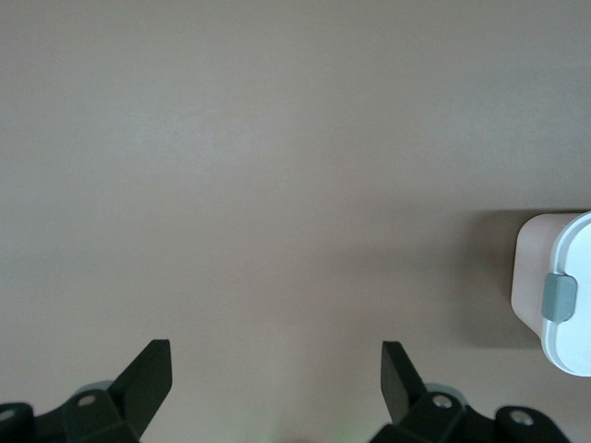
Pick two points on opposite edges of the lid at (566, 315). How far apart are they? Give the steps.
True span ≈ 20.7 cm
Opposite edges: (566, 226), (566, 371)
Apparent span = 371 - 226 = 145 px
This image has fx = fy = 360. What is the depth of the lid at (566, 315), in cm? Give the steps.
Depth = focal length * true span / apparent span = 360 * 20.7 / 145 = 51.4 cm
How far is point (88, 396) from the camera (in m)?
0.105
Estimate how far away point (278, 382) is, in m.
0.685
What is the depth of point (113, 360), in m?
0.688
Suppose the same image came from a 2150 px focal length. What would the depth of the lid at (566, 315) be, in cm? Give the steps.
Depth = focal length * true span / apparent span = 2150 * 20.7 / 145 = 306.9 cm
